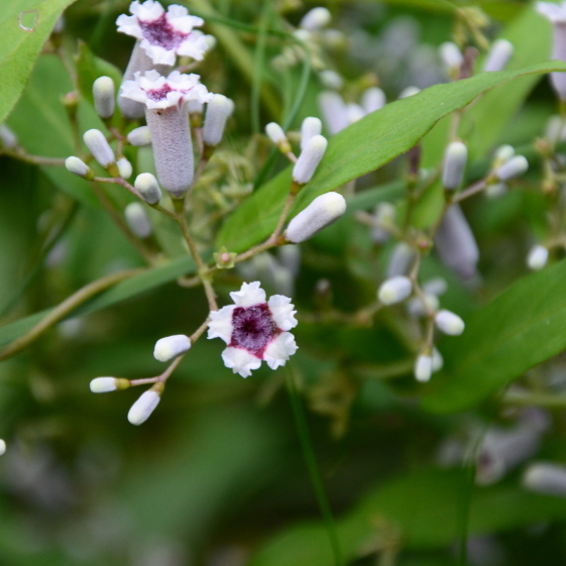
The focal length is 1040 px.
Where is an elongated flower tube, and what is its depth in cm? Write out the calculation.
Pixel: (168, 123)
Edges: (155, 71), (180, 195)
Span in pixels = sqrt((180 - 155)^2 + (195 - 71)^2) = 126 px
Physical span: about 1.1 cm
Depth = focal length * physical span / span in pixels = 1040 * 1.1 / 126 = 9.1 cm
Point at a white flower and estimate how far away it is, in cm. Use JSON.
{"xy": [254, 329], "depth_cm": 8.8}
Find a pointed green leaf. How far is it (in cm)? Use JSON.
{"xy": [363, 149], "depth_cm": 8.9}
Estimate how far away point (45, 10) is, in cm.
8.6
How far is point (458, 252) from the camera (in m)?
0.11
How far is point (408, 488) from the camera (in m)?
0.13
